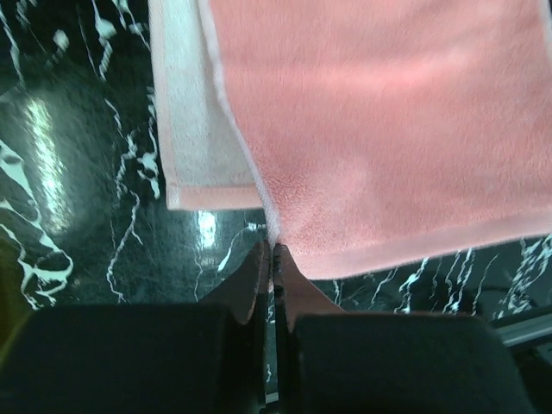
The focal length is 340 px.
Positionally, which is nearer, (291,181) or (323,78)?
(291,181)

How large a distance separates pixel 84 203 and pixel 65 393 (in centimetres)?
18.6

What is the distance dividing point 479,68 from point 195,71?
0.187 meters

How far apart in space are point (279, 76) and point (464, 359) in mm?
182

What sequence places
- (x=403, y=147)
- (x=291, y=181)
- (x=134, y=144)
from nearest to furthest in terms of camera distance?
(x=291, y=181) < (x=134, y=144) < (x=403, y=147)

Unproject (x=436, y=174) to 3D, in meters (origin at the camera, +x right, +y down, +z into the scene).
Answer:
(0.103, -0.023, 0.216)

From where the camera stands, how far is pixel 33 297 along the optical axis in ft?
0.648

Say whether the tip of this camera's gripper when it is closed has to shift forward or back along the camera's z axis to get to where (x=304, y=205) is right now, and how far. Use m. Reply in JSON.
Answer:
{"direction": "forward", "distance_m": 0.020}

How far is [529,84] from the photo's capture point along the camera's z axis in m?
0.226

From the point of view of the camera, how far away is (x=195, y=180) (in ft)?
0.679

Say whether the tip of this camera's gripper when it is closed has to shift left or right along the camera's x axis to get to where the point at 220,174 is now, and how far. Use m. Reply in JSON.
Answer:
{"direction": "left", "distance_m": 0.034}

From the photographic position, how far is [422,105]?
0.215 m

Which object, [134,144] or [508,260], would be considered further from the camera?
[508,260]

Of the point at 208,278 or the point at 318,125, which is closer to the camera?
the point at 318,125

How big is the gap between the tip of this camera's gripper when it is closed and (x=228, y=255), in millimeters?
92

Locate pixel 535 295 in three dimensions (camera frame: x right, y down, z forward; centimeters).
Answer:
(30.9, 10.2, 39.9)

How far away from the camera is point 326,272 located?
0.182m

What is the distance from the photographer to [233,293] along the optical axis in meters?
0.088

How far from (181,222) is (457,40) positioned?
21.5 cm

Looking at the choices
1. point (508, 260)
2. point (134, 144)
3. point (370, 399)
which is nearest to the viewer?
point (370, 399)

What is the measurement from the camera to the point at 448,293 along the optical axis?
1.105ft

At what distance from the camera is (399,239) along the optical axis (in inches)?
8.05

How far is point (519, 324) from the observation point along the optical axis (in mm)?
410

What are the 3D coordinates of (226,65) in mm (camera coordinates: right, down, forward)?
(-28, -79, 182)

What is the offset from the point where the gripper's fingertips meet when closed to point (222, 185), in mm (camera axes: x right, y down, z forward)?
(-33, -35, 65)

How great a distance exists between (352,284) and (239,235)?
114 mm

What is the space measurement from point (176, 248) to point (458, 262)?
266mm
